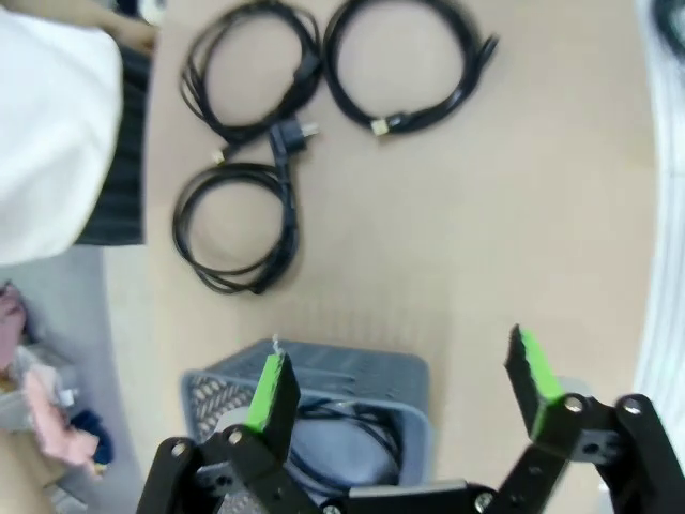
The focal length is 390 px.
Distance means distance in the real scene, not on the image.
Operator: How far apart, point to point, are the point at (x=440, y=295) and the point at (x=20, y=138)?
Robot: About 491mm.
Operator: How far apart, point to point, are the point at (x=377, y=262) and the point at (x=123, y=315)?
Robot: About 1727mm.
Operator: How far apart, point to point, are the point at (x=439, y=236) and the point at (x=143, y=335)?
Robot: About 1692mm.
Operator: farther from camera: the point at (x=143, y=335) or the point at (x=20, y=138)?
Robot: The point at (x=143, y=335) is further.
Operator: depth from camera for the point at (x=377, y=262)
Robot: Maybe 389mm.
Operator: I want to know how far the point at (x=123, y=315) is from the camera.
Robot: The point at (x=123, y=315) sits about 1684mm away.
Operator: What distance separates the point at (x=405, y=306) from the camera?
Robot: 387mm.
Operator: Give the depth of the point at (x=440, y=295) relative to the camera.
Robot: I'd estimate 376mm.
